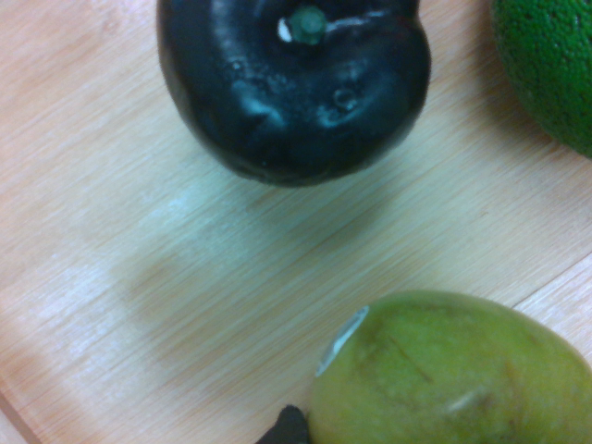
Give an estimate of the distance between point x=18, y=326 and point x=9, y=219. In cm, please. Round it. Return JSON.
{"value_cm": 3}
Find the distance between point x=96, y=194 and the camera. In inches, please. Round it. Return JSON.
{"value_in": 6}
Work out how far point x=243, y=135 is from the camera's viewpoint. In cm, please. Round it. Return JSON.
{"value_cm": 11}
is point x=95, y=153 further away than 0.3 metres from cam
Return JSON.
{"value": false}
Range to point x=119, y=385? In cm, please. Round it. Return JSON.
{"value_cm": 16}
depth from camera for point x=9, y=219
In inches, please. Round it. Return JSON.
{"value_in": 6}
